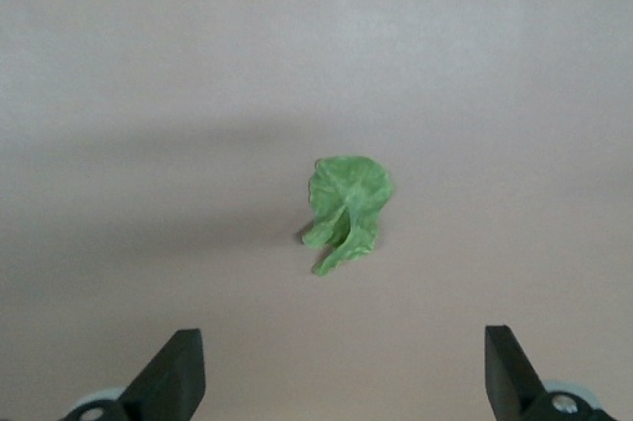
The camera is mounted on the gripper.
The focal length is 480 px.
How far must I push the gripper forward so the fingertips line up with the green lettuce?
0.342m
